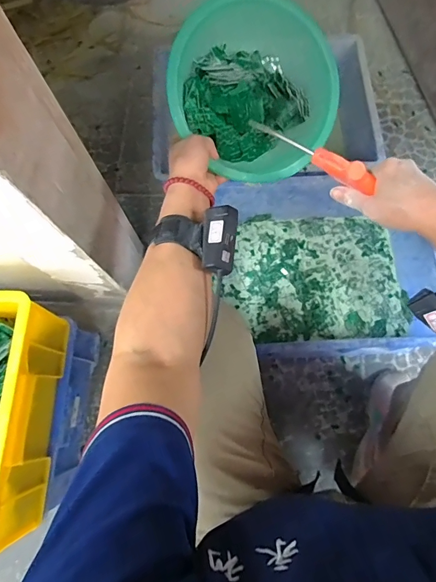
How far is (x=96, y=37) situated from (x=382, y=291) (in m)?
1.100

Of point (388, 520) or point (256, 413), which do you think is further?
point (256, 413)

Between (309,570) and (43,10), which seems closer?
(309,570)

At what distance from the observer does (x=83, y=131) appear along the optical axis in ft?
3.420

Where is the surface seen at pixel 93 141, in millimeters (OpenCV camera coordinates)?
(-342, -412, 1032)

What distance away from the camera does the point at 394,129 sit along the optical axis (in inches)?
38.20

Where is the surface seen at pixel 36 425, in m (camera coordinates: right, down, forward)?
(-0.292, 0.215, 0.611)

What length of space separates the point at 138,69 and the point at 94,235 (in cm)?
71.8

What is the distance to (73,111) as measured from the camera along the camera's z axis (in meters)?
1.077

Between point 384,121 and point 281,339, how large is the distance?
0.651 m

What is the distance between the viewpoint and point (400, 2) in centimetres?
97.2

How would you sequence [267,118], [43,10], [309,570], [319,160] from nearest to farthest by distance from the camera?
[309,570], [319,160], [267,118], [43,10]

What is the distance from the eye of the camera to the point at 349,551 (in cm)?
23.3

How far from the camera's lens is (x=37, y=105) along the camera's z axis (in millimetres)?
374

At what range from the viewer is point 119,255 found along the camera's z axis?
660 millimetres

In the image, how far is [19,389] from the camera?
51.8 centimetres

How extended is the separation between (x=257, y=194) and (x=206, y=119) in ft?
0.914

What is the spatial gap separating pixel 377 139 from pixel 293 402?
0.578 m

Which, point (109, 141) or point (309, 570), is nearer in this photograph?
point (309, 570)

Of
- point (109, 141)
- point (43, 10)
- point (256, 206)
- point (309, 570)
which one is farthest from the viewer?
point (43, 10)

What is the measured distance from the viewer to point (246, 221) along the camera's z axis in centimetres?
90.2

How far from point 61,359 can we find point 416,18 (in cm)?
114.5

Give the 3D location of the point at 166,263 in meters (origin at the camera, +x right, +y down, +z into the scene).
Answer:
(-0.053, -0.028, 0.385)
